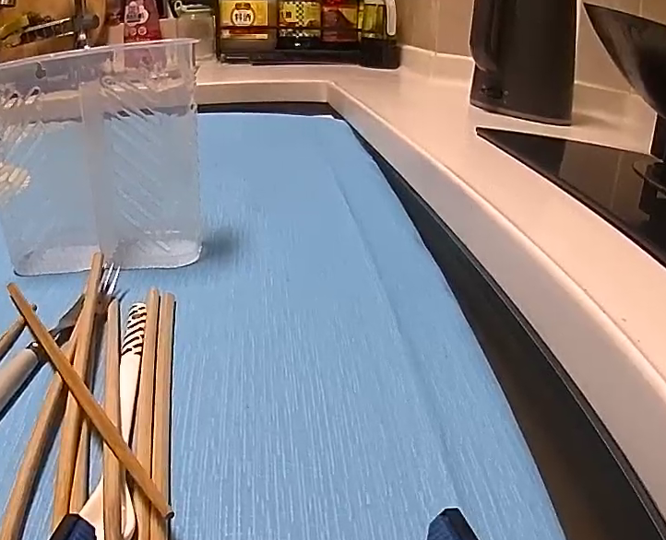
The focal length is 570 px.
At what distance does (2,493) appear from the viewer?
18.7 centimetres

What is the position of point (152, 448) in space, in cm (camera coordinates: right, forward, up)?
(-7.5, 21.8, -7.3)

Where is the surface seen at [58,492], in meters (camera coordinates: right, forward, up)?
(-0.105, 0.187, -0.083)

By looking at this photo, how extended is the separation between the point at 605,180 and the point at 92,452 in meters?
0.46

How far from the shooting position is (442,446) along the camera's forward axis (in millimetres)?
237

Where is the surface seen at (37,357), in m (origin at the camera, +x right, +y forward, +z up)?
(-0.155, 0.266, -0.041)

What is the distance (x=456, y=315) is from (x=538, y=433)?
10.8 cm

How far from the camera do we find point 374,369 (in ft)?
0.94

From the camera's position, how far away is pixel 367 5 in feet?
3.96

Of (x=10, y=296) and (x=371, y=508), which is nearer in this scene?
(x=371, y=508)

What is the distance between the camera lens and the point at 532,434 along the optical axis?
0.825ft

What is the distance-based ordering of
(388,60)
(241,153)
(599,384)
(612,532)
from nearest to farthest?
1. (612,532)
2. (599,384)
3. (241,153)
4. (388,60)

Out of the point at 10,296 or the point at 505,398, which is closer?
the point at 505,398

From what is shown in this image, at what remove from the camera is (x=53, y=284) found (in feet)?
1.17

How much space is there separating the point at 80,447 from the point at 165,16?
142.8cm

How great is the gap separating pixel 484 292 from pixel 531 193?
90 millimetres

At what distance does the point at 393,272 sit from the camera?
15.34 inches

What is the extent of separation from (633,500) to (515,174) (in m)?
0.30

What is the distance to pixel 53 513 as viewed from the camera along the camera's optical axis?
180mm

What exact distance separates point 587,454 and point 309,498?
0.14 meters

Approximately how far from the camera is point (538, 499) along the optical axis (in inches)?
8.33

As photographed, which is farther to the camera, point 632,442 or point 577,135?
point 577,135

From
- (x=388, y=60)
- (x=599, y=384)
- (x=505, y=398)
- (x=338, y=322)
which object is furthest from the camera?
(x=388, y=60)
